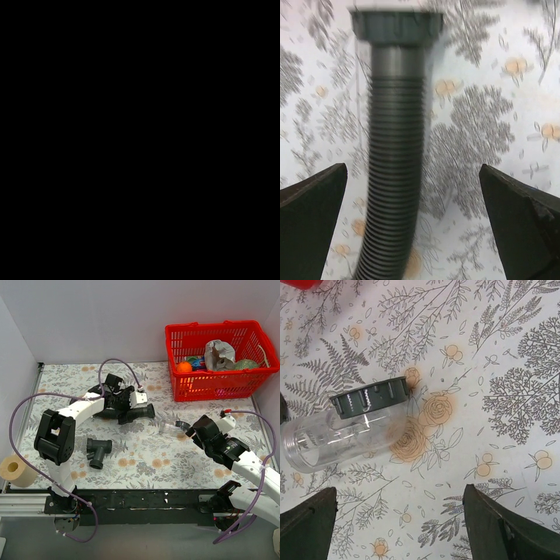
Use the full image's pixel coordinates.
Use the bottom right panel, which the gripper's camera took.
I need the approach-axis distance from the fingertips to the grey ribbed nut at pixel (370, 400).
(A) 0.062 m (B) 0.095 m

B

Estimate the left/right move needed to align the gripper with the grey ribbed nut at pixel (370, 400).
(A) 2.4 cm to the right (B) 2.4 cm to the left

B

